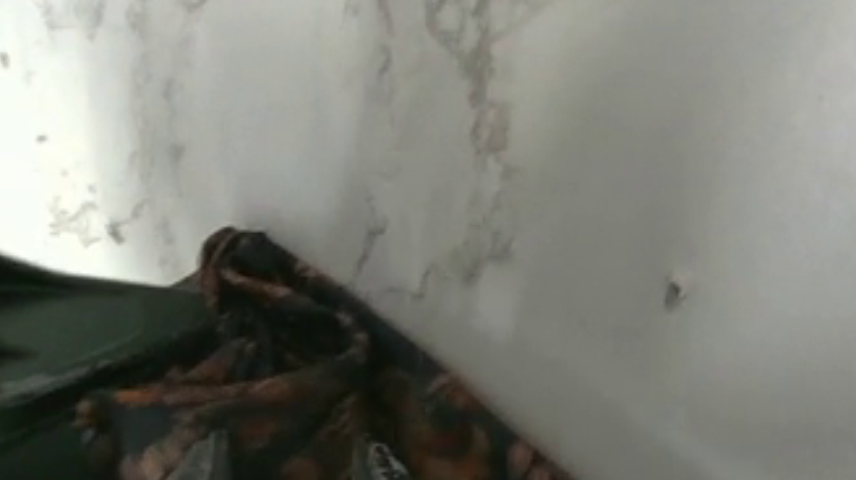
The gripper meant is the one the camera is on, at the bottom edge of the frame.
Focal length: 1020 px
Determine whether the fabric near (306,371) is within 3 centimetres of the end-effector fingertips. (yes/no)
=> Yes.
